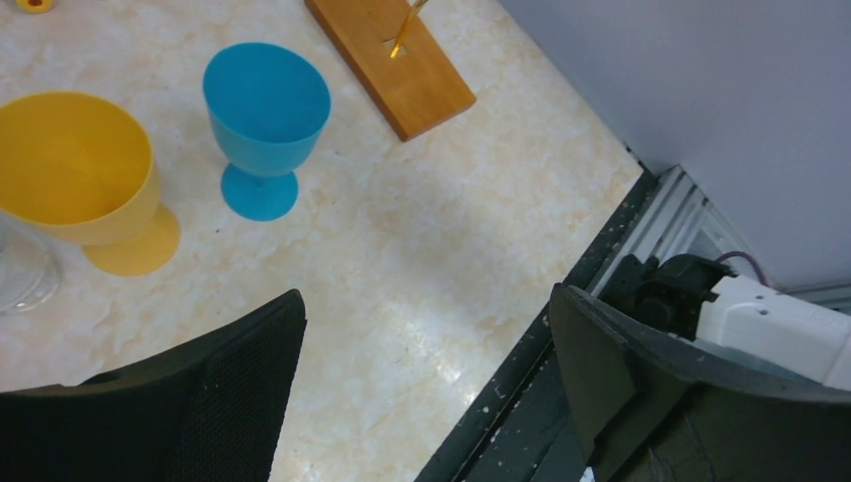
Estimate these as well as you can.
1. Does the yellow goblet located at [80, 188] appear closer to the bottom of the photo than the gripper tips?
Nope.
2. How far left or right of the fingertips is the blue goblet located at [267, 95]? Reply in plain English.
Roughly 13.6 centimeters to the left.
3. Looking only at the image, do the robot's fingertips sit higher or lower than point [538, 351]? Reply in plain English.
The robot's fingertips are higher in the image.
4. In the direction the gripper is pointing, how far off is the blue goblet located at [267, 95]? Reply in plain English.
23.9 centimeters along the approach axis.
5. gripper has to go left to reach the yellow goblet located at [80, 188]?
yep
